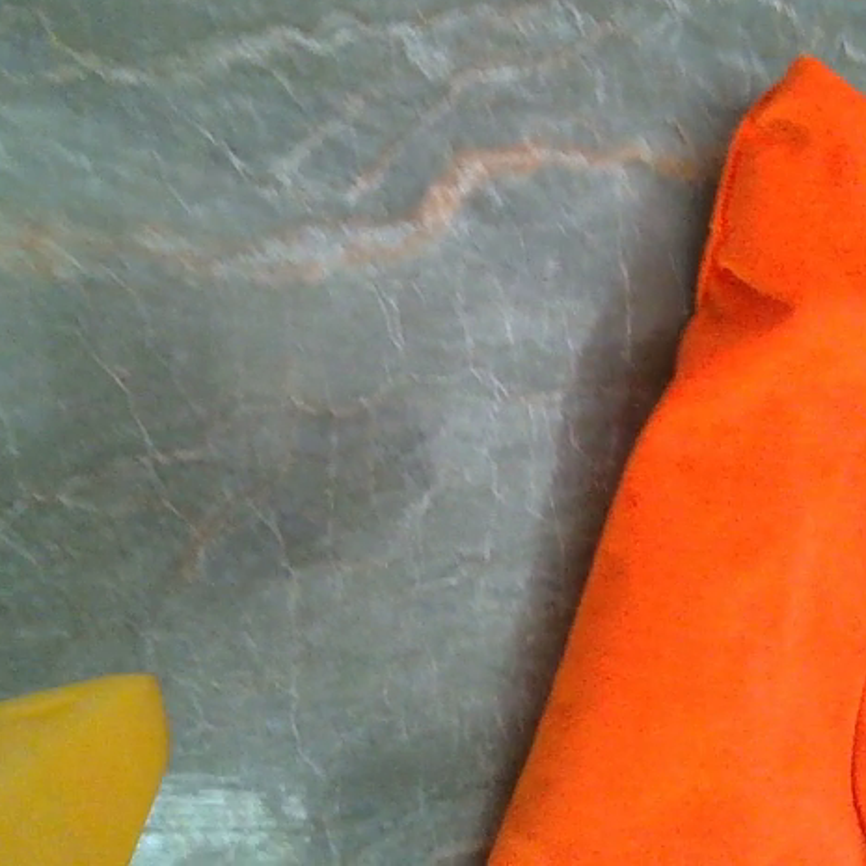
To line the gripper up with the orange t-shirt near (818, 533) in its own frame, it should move 2.8 inches right and 1.1 inches down.
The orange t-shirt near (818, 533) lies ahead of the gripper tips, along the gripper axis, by 3.0 inches.
